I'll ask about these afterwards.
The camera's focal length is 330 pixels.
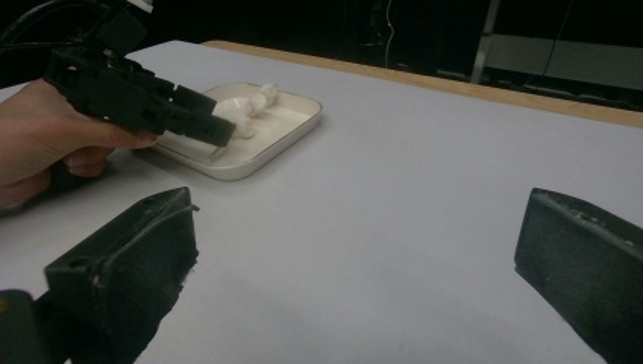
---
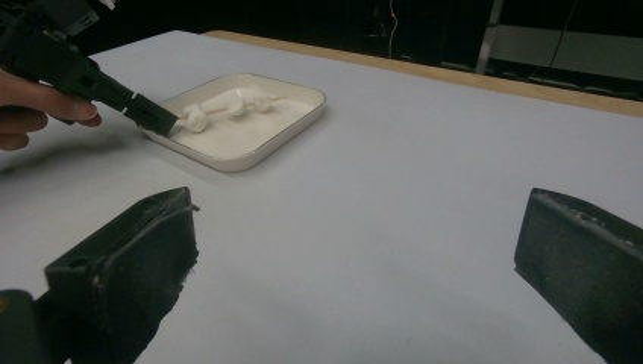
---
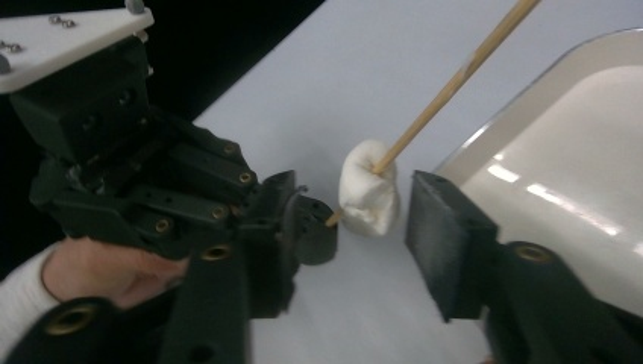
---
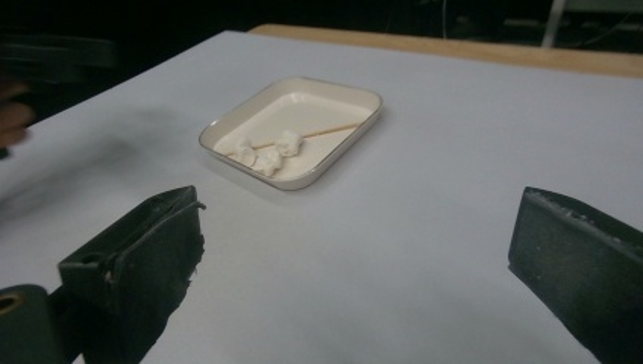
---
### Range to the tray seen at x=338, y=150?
The tray seen at x=338, y=150 is at a depth of 282 mm.

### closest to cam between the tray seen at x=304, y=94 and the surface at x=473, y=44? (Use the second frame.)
In the depth comparison of the tray seen at x=304, y=94 and the surface at x=473, y=44, the closer one is the tray seen at x=304, y=94.

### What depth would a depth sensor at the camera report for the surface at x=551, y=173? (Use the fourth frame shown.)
The surface at x=551, y=173 appears at a camera distance of 240 mm.

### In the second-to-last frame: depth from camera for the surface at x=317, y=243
The scene depth at the surface at x=317, y=243 is 129 mm.

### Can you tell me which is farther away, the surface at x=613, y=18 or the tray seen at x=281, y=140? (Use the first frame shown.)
Between the surface at x=613, y=18 and the tray seen at x=281, y=140, the one lying at greater depth is the surface at x=613, y=18.

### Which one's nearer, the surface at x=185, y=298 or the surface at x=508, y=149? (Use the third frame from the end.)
In the comparison between the surface at x=185, y=298 and the surface at x=508, y=149, the closer to the camera is the surface at x=185, y=298.

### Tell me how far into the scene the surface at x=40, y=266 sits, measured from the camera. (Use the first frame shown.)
The image puts the surface at x=40, y=266 at a depth of 213 mm.

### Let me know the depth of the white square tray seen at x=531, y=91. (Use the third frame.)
The camera's distance to the white square tray seen at x=531, y=91 comes out to 175 mm.

